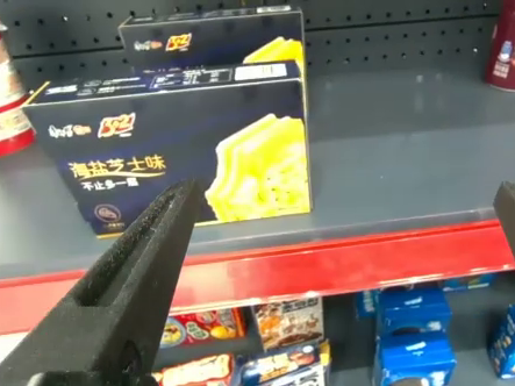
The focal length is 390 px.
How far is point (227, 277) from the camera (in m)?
0.27
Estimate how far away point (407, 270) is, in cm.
28.6
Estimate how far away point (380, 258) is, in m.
0.28
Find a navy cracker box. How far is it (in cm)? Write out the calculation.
Pixel: (178, 147)
Opposite edges: (54, 161), (306, 138)
Size in pixels = sqrt((306 - 54)^2 + (161 - 138)^2) = 253 px
Real size: about 15.6 cm
Depth = focal length * real size / size in pixels = 390 * 15.6 / 253 = 24.0 cm
